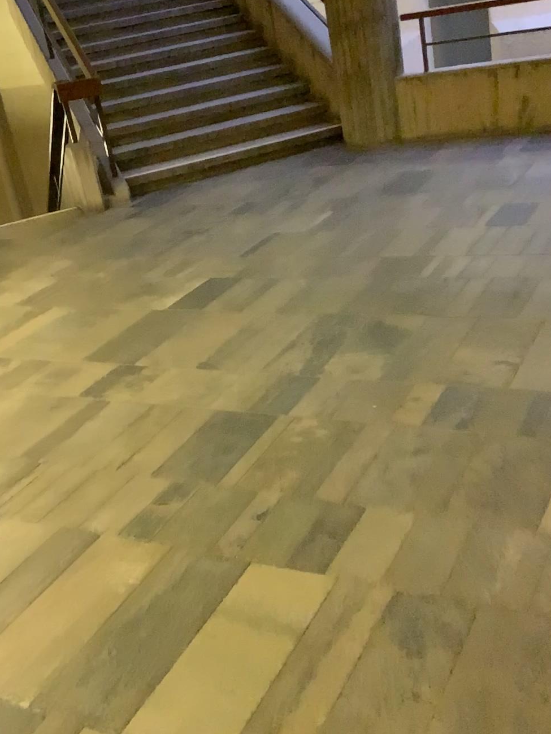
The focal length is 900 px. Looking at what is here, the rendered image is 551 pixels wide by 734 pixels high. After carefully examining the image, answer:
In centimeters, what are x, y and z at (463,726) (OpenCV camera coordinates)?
(37, 70, 181)

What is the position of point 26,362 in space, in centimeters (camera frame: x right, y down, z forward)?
(-112, -2, 405)

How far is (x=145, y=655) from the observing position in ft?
7.07

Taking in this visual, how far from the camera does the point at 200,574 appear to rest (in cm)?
240

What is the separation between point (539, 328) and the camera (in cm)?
346

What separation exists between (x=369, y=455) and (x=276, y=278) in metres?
1.90

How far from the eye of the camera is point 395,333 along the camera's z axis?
3656mm

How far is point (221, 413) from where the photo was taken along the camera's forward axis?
326 centimetres

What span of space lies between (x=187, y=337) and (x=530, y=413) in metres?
1.66

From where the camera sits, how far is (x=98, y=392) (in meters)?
3.60

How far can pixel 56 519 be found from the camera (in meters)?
2.78

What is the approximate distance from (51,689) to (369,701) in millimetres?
737

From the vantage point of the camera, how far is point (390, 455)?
2.79m

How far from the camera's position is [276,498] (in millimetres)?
2684

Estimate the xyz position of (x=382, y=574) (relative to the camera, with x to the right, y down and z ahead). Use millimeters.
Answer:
(265, 514, 2274)
